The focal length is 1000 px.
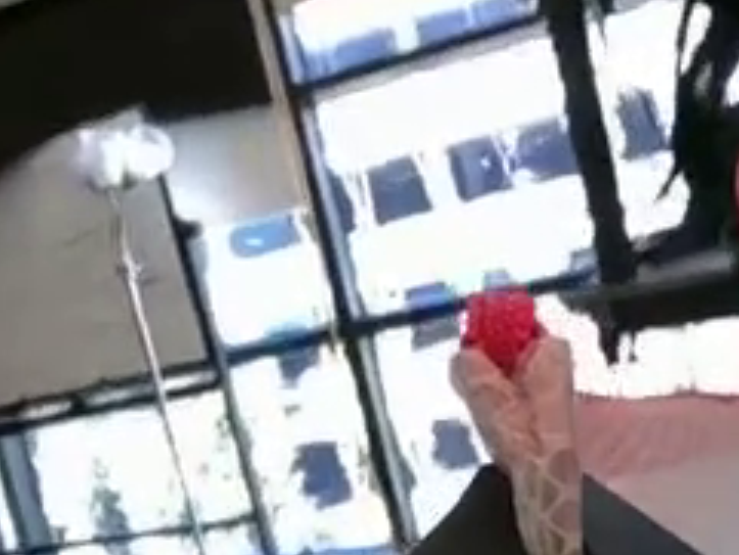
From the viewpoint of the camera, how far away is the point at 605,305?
1086 millimetres

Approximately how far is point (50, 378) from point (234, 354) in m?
0.625

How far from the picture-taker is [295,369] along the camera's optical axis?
305.2 cm

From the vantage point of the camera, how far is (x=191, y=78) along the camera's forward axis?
2.953 m

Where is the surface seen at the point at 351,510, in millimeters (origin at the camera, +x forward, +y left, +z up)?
(3084, 53, -731)

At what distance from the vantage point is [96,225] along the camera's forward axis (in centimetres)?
307.2

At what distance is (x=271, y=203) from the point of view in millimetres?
2953

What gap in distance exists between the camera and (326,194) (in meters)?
2.952

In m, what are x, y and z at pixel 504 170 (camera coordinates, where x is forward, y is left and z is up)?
(2.849, -0.391, 0.305)

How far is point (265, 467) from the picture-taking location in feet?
10.291

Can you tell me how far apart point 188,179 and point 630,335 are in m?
2.115

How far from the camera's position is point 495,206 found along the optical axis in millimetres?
2868

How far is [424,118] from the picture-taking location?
2.883 m

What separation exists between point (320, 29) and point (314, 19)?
32mm

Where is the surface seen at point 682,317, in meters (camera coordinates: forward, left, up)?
(1.025, -0.330, -0.042)

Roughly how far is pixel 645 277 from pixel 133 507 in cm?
258.3

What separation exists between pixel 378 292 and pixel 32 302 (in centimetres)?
109.4

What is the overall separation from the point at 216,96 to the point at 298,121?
24.9cm
